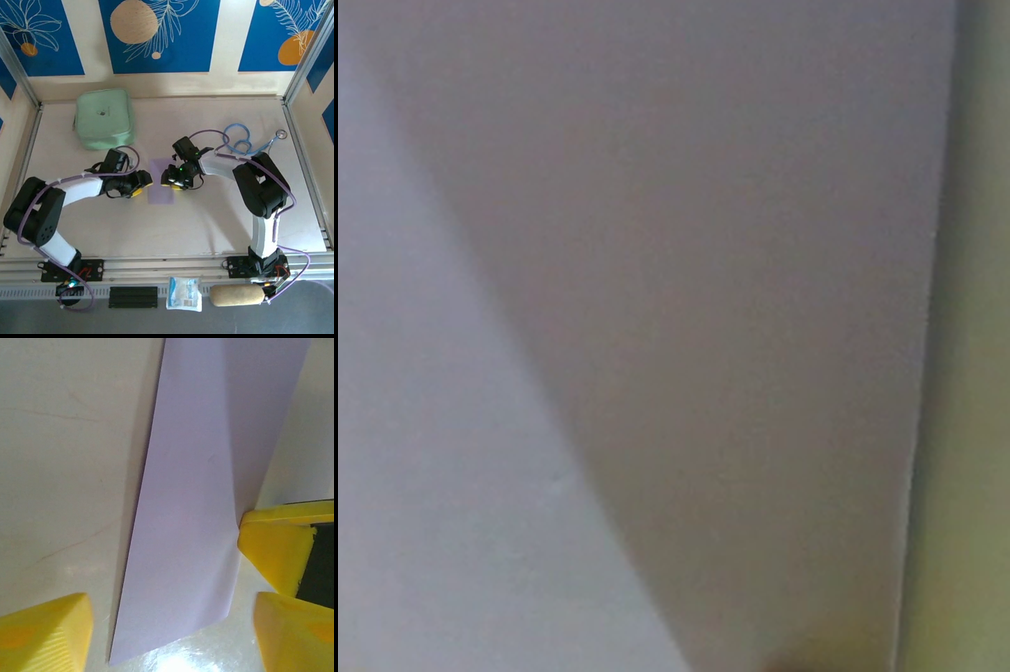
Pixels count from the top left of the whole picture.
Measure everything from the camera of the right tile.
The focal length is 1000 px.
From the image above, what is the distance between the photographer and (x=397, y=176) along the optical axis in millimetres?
88

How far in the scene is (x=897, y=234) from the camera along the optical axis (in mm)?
71

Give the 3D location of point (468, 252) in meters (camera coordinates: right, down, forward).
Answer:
(-0.018, -0.007, 0.088)

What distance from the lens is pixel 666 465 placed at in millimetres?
87

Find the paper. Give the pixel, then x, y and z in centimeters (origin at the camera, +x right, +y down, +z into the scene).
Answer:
(511,270), at (-1.4, -0.6, 8.7)

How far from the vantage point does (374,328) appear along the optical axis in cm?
9.7

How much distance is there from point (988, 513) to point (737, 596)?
2.4 cm

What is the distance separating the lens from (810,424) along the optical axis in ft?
0.26

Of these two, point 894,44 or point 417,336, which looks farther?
point 417,336

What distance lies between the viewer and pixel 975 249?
0.227ft

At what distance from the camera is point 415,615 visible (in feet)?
0.36

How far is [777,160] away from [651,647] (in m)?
0.05

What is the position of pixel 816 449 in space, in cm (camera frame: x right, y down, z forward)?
(1.1, 0.9, 8.0)

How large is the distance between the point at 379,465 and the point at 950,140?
6.7 centimetres

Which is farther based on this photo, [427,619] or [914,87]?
[427,619]

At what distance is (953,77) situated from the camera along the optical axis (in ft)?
0.22

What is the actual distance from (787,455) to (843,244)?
0.060 ft
